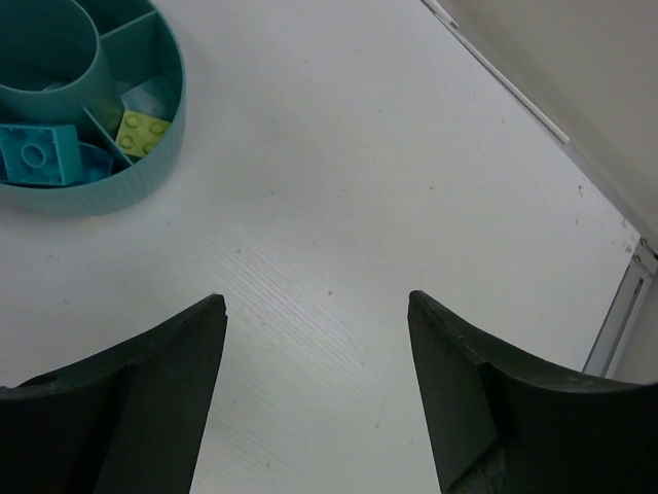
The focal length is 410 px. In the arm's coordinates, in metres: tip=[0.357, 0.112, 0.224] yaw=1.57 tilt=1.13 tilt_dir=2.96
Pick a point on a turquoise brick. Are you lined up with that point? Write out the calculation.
Turquoise brick: at (37, 154)
Going straight down, the gripper lands at: (242, 324)
Error right in the picture ≈ -0.127 m
Error up in the picture ≈ 0.087 m
Picture right, in the arm's axes = (cos(yaw), sin(yaw)) = (cos(1.57), sin(1.57)) = (0.001, 1.000)
Picture up, in the arm's axes = (-sin(yaw), cos(yaw)) = (-1.000, 0.001)
Move = error right · picture right + error up · picture up = -0.127 · (0.001, 1.000) + 0.087 · (-1.000, 0.001) = (-0.087, -0.127) m
New position = tip + move = (0.357, 0.112) + (-0.087, -0.127) = (0.270, -0.015) m
Distance to move = √((-0.087)² + (-0.127)²) = 0.154 m
Lined up (within 0.02 m)? 0.154 ≥ 0.02, so no
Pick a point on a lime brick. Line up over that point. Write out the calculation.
Lime brick: at (142, 132)
Going straight down, the gripper lands at: (242, 324)
Error right in the picture ≈ -0.081 m
Error up in the picture ≈ 0.130 m
Picture right, in the arm's axes = (cos(yaw), sin(yaw)) = (cos(1.57), sin(1.57)) = (0.001, 1.000)
Picture up, in the arm's axes = (-sin(yaw), cos(yaw)) = (-1.000, 0.001)
Move = error right · picture right + error up · picture up = -0.081 · (0.001, 1.000) + 0.130 · (-1.000, 0.001) = (-0.130, -0.081) m
New position = tip + move = (0.357, 0.112) + (-0.130, -0.081) = (0.227, 0.031) m
Distance to move = √((-0.130)² + (-0.081)²) = 0.153 m
Lined up already (within 0.02 m)? 0.153 ≥ 0.02, so no
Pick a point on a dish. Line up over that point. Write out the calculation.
Dish: at (165, 113)
Going straight down, the gripper lands at: (242, 324)
Error right in the picture ≈ -0.069 m
Error up in the picture ≈ 0.160 m
Picture right, in the arm's axes = (cos(yaw), sin(yaw)) = (cos(1.57), sin(1.57)) = (0.001, 1.000)
Picture up, in the arm's axes = (-sin(yaw), cos(yaw)) = (-1.000, 0.001)
Move = error right · picture right + error up · picture up = -0.069 · (0.001, 1.000) + 0.160 · (-1.000, 0.001) = (-0.160, -0.069) m
New position = tip + move = (0.357, 0.112) + (-0.160, -0.069) = (0.197, 0.043) m
Distance to move = √((-0.160)² + (-0.069)²) = 0.174 m
Lined up already (within 0.02 m)? 0.174 ≥ 0.02, so no
